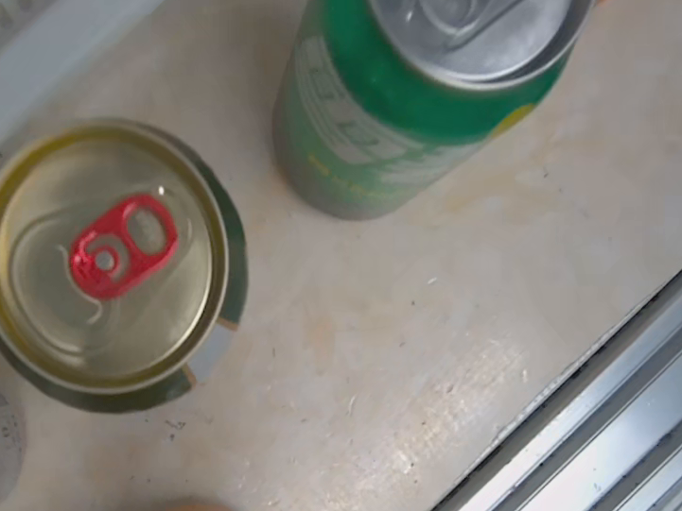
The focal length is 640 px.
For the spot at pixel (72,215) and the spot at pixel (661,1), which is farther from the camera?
spot at pixel (661,1)
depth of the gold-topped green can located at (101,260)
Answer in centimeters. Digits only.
13.1
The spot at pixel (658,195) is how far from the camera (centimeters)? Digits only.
29.9
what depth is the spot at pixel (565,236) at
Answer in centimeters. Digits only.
28.7
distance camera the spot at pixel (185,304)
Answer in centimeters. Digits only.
13.7
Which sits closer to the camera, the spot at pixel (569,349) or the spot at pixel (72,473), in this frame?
spot at pixel (72,473)
